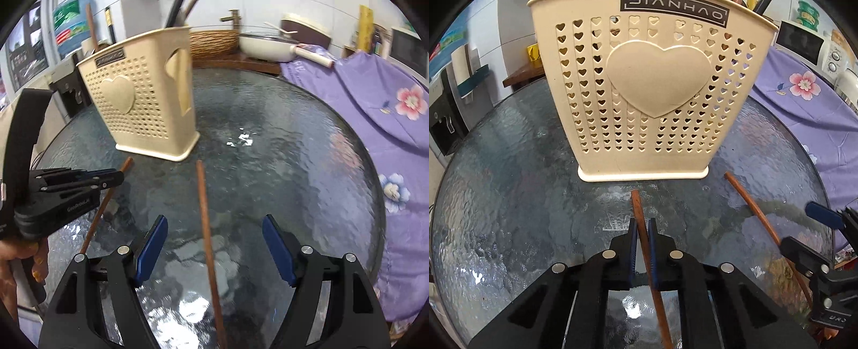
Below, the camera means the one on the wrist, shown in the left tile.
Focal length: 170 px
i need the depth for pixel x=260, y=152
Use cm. 21.5 centimetres.
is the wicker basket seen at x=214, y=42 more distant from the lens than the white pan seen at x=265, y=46 Yes.
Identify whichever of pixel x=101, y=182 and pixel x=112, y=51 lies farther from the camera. Pixel x=101, y=182.
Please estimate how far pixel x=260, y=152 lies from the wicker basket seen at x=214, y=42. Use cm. 67.0 centimetres.
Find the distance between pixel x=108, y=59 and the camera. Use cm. 11.0 centimetres.
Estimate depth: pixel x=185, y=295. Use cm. 11.1 centimetres.
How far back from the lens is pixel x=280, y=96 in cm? 33.2 centimetres.
